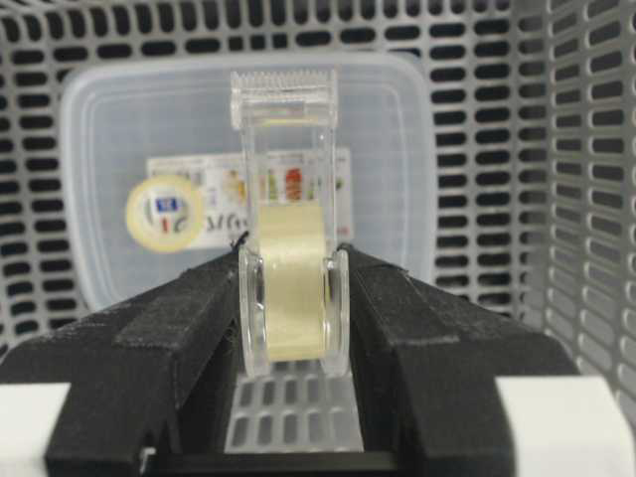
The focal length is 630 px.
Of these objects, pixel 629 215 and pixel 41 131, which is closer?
pixel 629 215

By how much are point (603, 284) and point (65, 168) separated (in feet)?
1.034

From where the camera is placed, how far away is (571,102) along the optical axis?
39.4cm

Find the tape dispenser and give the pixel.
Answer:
(289, 229)

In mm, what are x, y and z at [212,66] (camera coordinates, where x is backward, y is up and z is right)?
(-347, 93, -52)

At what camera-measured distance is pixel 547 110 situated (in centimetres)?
41.6

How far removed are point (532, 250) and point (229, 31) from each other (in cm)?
25.8

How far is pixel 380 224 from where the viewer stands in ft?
1.189

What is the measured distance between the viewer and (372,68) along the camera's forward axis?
0.348m

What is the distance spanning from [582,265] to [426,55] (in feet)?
0.556

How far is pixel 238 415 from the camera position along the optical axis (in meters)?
0.399

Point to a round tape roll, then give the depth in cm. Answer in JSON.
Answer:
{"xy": [163, 211], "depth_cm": 35.8}

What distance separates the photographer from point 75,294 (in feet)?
1.481

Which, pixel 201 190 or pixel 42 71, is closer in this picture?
pixel 201 190

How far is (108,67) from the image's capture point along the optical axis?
1.134ft

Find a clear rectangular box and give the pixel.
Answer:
(98, 179)

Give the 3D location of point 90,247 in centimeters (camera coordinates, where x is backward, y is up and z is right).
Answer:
(-36.2, -0.8, -12.3)

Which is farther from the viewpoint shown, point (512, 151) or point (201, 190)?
point (512, 151)

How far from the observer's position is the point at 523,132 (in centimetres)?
43.6

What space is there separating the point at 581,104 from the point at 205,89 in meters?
0.222
